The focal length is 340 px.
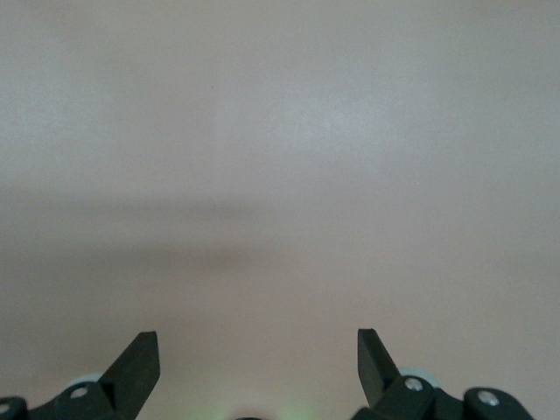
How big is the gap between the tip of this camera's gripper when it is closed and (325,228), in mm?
494

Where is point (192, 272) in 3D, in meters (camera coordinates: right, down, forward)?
(-0.173, 0.119, 0.656)

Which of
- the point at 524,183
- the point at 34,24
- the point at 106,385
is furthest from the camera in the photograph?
the point at 524,183

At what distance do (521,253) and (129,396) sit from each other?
754 millimetres

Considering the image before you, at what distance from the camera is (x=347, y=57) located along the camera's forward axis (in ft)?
1.959

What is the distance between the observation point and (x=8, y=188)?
0.622 meters

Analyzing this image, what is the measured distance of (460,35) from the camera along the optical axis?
59.4 centimetres

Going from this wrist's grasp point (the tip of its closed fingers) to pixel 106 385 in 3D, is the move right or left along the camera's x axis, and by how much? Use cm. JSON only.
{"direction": "left", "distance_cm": 4.8}

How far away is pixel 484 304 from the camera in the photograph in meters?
0.677

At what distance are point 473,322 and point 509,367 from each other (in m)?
0.131

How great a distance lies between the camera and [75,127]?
0.608m

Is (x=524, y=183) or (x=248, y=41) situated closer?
(x=248, y=41)

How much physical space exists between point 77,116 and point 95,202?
0.157 metres

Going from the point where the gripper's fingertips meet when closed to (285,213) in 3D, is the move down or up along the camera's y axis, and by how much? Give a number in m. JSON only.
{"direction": "up", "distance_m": 0.057}

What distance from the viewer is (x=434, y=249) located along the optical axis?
65.8 cm

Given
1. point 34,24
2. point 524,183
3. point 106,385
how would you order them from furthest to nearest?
point 524,183 > point 34,24 > point 106,385

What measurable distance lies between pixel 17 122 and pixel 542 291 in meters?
1.055

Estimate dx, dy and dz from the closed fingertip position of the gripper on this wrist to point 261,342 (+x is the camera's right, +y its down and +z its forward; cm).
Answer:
(-3.1, 20.5, 51.9)

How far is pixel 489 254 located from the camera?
66.1 cm

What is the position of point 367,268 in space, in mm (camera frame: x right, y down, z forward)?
(168, 111, 661)

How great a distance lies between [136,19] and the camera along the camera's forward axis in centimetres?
58.1

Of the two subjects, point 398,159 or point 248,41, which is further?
point 398,159

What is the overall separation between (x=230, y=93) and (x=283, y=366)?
54.5cm

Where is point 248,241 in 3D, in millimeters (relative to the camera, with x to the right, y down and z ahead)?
(-63, 57, 648)

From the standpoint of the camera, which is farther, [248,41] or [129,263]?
[129,263]

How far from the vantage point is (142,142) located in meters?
0.614

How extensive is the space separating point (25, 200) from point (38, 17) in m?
0.324
